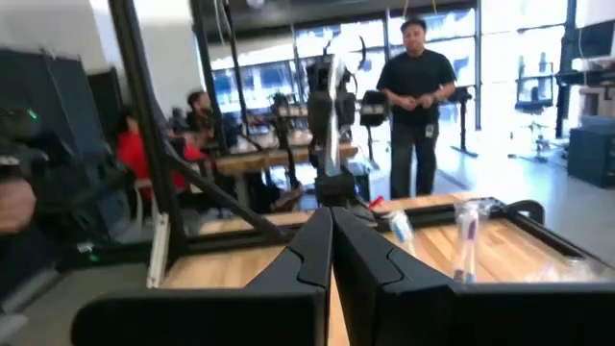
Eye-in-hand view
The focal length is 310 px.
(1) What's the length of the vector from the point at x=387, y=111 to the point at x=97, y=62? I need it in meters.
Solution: 3.63 meters
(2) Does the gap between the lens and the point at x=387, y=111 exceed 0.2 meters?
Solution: yes
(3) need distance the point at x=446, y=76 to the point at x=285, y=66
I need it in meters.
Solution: 2.32 meters
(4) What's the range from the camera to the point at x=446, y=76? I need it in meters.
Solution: 2.22 meters
